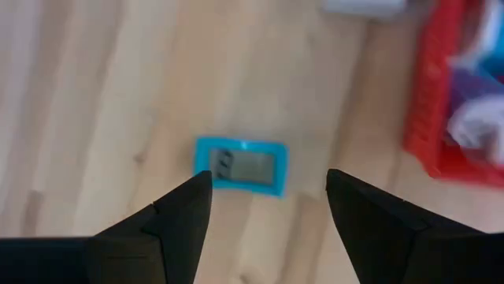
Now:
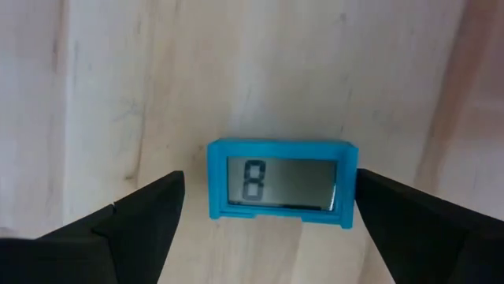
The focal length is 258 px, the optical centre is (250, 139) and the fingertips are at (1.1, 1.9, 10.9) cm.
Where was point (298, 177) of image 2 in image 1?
[251, 163]
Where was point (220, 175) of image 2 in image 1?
[204, 160]
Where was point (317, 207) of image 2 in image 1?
[262, 183]
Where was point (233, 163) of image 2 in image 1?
[212, 153]
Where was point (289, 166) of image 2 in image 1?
[246, 156]
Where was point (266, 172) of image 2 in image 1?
[232, 159]
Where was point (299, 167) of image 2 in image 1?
[253, 157]
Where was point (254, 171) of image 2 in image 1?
[225, 158]
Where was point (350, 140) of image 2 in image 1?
[283, 142]
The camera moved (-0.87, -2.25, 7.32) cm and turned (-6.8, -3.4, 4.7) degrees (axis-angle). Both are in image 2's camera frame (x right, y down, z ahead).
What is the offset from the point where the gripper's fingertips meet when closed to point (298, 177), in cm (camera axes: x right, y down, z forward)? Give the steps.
Match in image 1: (251, 163)
Lens distortion: small
Without the rotation = (251, 163) rotated by (6.8, 3.4, -4.7) degrees = (267, 132)
Shift in y = 132 - 177 = -45 px
Pixels from centre = 132 - 139 = -7 px
Depth = (focal length · move down - pixels from centre · move ahead) / shift = (258 · (-2.25) - (-7) · 7.32) / (-45) = (-580.5 - (-51.24)) / (-45) = -529.26 / (-45) = 11.8 cm
Right of the camera = (x - centre x) · depth / focal length = (298 - 250) · 11.8 / 258 = 2.2 cm
Down from the camera = (y - centre y) · depth / focal length = (177 - 139) · 11.8 / 258 = 1.7 cm
From the fingertips = (right, down, depth) - fingertips = (2.2, 1.7, 11.8) - (1.1, 1.9, 10.9) = (1.1, -0.2, 0.9) cm
Between the fingers? maybe
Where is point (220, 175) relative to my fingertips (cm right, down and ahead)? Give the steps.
Match in image 1: (204, 160)
Lens distortion: small
Without the rotation = (204, 160) rotated by (6.8, 3.4, -4.7) degrees = (220, 132)
Shift in y = 132 - 175 = -43 px
Pixels from centre = 132 - 139 = -7 px
Depth = (focal length · move down - pixels from centre · move ahead) / shift = (258 · (-2.25) - (-7) · 7.32) / (-43) = (-580.5 - (-51.24)) / (-43) = -529.26 / (-43) = 12.3 cm
Right of the camera = (x - centre x) · depth / focal length = (220 - 250) · 12.3 / 258 = -1.4 cm
Down from the camera = (y - centre y) · depth / focal length = (175 - 139) · 12.3 / 258 = 1.7 cm
From the fingertips = (right, down, depth) - fingertips = (-1.4, 1.7, 12.3) - (1.1, 1.9, 10.9) = (-2.5, -0.2, 1.4) cm
Between the fingers? maybe
